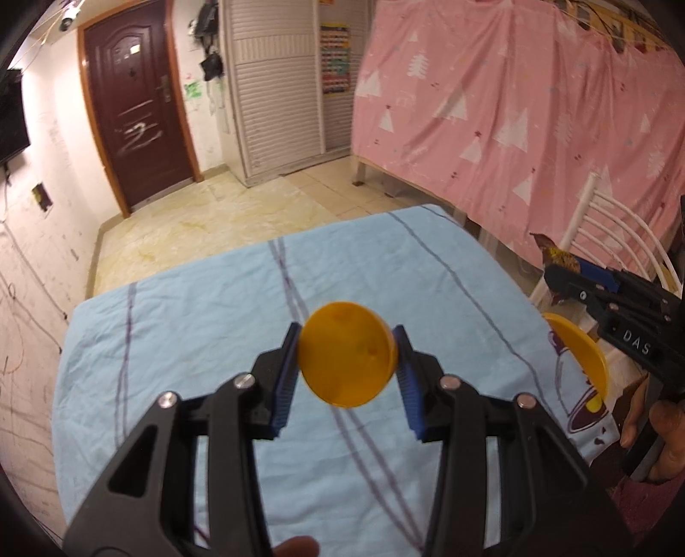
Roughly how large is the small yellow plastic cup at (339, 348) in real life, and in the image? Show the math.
Actual span ≈ 4.1 cm
Opposite edges: (306, 322), (385, 385)
Apparent span = sqrt((385 - 306)^2 + (385 - 322)^2) = 101 px
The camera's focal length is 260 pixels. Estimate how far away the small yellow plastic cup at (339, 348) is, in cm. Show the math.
Distance from the camera = focal length * actual span / apparent span = 260 * 4.1 / 101 = 10.6 cm
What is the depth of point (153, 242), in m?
1.54
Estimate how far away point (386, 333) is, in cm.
10.2
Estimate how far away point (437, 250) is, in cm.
30.8
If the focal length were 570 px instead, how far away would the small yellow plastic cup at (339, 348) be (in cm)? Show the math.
Distance from the camera = focal length * actual span / apparent span = 570 * 4.1 / 101 = 23.1 cm
